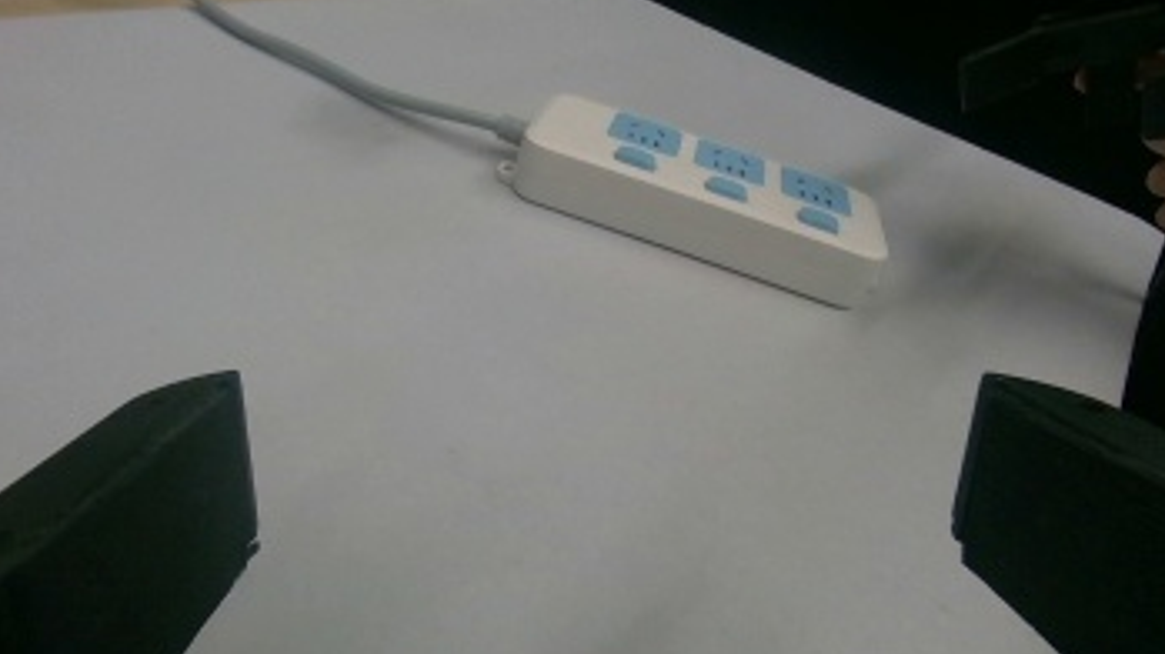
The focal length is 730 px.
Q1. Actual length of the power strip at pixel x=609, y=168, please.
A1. About 16.3 cm

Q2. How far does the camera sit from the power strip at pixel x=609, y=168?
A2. About 31.2 cm

